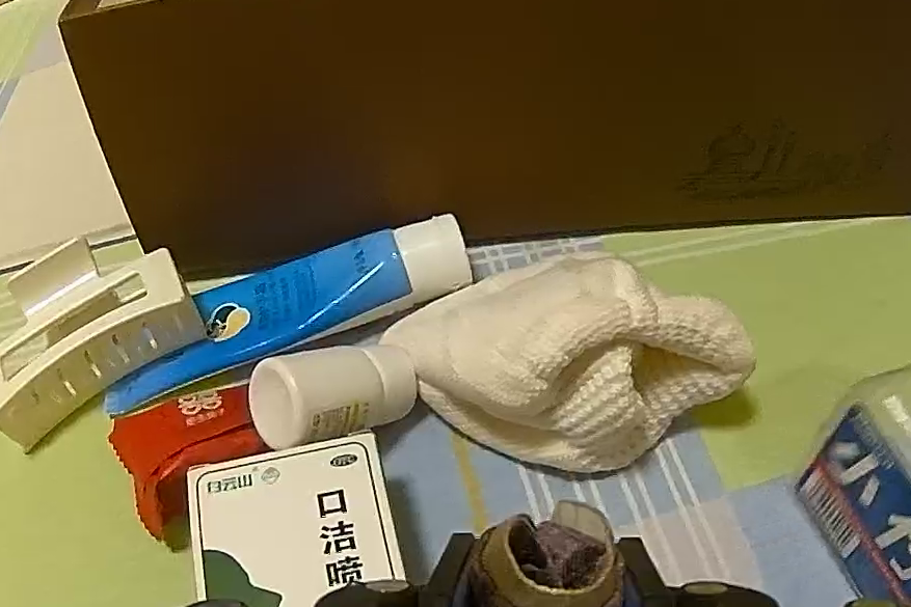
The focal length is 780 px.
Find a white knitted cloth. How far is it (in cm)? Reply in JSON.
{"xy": [591, 357], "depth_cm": 21.3}
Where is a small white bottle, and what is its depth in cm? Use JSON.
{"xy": [330, 393], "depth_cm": 21.1}
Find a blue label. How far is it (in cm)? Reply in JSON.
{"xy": [903, 525], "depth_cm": 18.9}
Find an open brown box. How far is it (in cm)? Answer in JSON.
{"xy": [540, 102], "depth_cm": 24.7}
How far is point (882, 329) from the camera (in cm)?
28.5
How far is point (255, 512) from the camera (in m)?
0.192
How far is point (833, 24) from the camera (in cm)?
23.5
